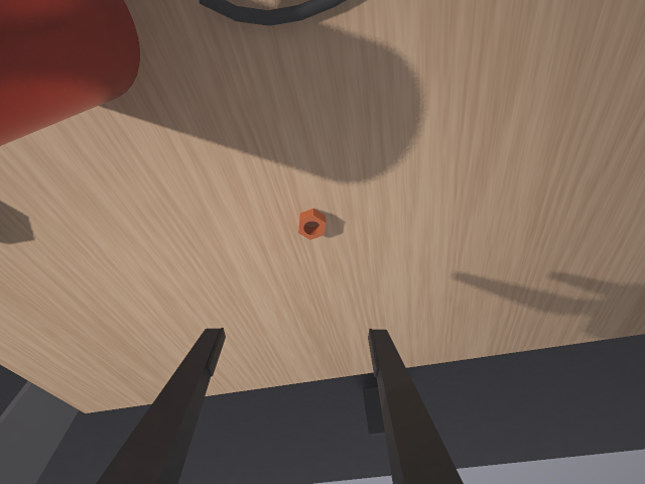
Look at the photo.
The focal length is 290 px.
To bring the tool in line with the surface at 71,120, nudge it left.
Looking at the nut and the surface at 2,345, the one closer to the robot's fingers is the nut.
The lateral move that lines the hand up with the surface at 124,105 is 102 mm left.
